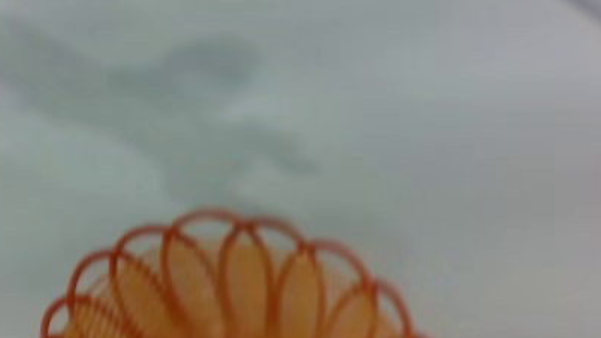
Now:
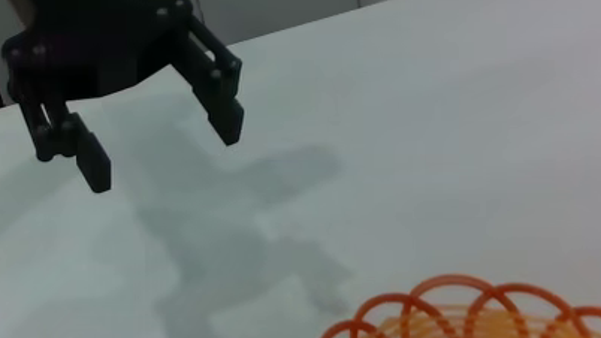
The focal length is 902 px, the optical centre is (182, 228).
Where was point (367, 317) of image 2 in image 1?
[127, 247]
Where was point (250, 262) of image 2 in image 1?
[29, 188]
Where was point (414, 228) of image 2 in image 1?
[191, 164]
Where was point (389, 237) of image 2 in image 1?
[166, 171]
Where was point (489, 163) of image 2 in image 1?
[266, 109]
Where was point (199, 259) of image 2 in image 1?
out of view
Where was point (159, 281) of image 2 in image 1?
out of view
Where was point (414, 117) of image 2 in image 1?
[205, 59]
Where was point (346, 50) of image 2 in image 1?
out of view
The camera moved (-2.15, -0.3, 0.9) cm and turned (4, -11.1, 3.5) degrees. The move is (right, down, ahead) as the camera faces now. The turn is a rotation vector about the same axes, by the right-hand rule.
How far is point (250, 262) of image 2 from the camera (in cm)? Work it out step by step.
Same point in image 1: (29, 188)
Lens distortion: small
Corrected for the turn = (29, 188) rotated by (-4, 11.1, -3.5) degrees = (205, 255)
Shift in x = 205 - 250 = -45 px
Pixels from centre = 205 - 182 = 23 px
Depth = (focal length * move right - pixels from centre * move ahead) / shift = (902 * (-2.15) - 23 * 0.9) / (-45) = (-1939.3 - 20.7) / (-45) = -1960 / (-45) = 43.6 cm
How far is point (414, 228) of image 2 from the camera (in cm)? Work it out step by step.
Same point in image 1: (191, 164)
Lens distortion: small
Corrected for the turn = (191, 164) rotated by (-4, 11.1, -3.5) degrees = (366, 221)
Shift in x = 366 - 414 = -48 px
Pixels from centre = 366 - 182 = 184 px
Depth = (focal length * move right - pixels from centre * move ahead) / shift = (902 * (-2.15) - 184 * 0.9) / (-48) = (-1939.3 - 165.6) / (-48) = -2104.9 / (-48) = 43.9 cm
